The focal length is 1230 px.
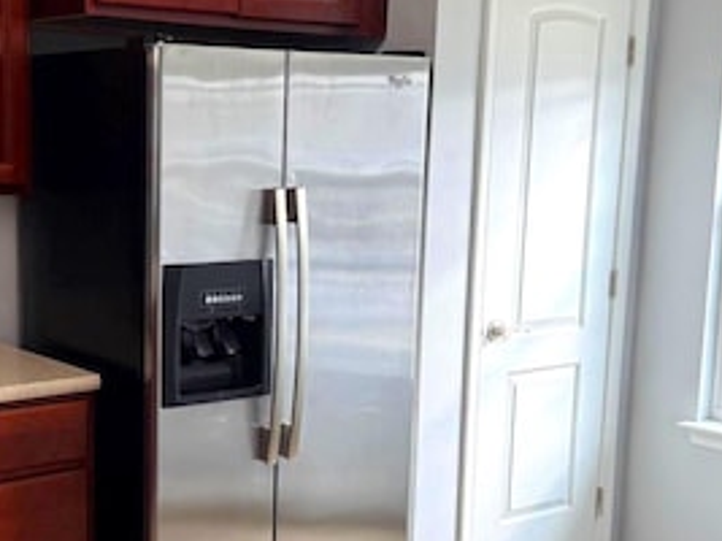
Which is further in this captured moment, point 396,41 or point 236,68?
point 396,41

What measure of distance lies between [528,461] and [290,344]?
1106 millimetres

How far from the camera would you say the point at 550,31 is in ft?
12.3

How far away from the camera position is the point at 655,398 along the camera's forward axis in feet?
13.8

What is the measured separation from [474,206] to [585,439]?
961mm

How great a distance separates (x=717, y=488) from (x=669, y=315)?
57 centimetres

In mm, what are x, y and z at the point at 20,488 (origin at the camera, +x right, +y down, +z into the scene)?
(-810, 520, 2851)

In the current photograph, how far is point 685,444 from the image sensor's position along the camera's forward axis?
413 centimetres

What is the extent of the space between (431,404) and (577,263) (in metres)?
0.71

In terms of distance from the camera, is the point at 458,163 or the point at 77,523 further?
the point at 458,163

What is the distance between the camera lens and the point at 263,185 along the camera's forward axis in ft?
10.0

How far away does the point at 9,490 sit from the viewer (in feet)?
9.28

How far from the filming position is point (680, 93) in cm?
407

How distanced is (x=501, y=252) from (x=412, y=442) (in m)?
0.63

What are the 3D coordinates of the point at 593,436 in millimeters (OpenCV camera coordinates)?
(747, 543, 4134)

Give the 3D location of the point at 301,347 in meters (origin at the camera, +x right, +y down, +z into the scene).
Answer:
(-0.15, 0.20, 3.20)

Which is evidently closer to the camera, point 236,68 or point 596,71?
point 236,68

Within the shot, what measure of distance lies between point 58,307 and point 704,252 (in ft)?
6.69

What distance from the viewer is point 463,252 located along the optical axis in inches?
142

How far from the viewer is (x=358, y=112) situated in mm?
3245

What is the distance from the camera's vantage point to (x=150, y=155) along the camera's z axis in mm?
2860
